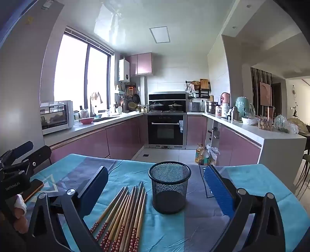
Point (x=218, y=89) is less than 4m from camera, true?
Yes
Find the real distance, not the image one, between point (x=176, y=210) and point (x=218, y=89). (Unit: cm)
238.6
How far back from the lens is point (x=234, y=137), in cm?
84.3
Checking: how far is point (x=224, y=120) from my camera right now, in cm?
112.0
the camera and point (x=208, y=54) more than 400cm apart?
No
